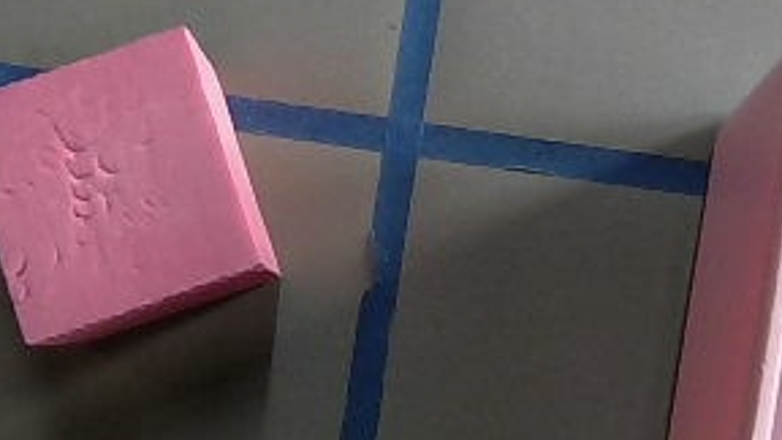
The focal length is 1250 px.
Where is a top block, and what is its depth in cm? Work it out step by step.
Position in the image: (107, 167)
Opposite edges: (74, 64), (155, 317)
Size in the image = sqrt((155 - 74)^2 + (317 - 64)^2) = 266 px
Physical size ≈ 6.4 cm
Depth = focal length * physical size / size in the image = 1250 * 6.4 / 266 = 30.1 cm
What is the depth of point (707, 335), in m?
0.320
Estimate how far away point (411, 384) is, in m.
0.356
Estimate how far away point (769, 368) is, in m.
0.252
